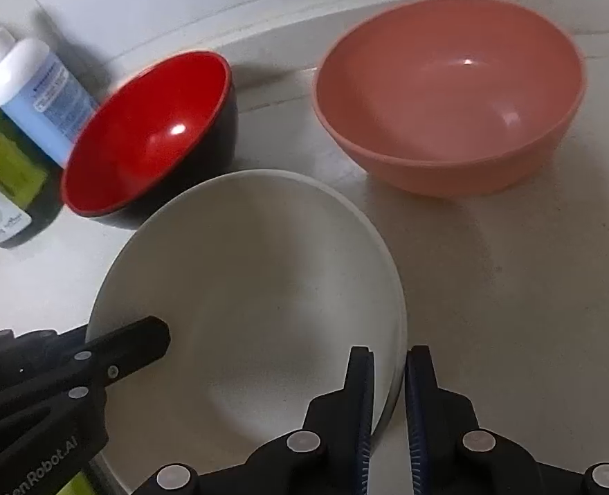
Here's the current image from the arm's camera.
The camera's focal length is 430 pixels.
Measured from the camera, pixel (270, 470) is 71 millimeters away.
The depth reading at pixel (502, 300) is 155 millimeters.
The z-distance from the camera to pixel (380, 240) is 117 millimeters.
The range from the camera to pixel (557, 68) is 153 millimeters.
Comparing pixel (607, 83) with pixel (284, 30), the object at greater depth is pixel (284, 30).
